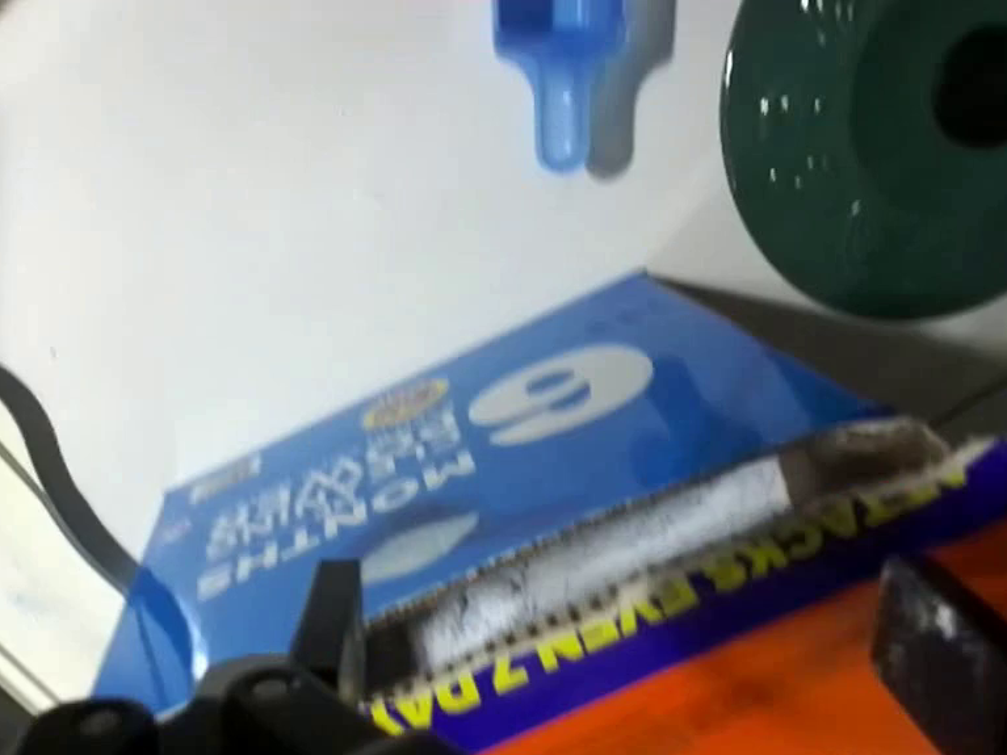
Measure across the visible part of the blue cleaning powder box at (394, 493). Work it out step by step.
True size ≈ 27.8 cm
Endpoints: (126, 605), (760, 343)
Size in pixels = √((760 − 126)² + (605 − 343)²) = 686 px
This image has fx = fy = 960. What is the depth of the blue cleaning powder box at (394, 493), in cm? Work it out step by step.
Distance = focal length × true size ÷ size in pixels = 960 × 27.8 ÷ 686 = 38.9 cm
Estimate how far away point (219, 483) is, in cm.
49.1
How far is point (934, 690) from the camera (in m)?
0.143
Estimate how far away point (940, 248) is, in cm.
51.6
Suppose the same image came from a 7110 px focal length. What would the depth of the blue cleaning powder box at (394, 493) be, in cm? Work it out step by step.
Distance = focal length × true size ÷ size in pixels = 7110 × 27.8 ÷ 686 = 288.1 cm
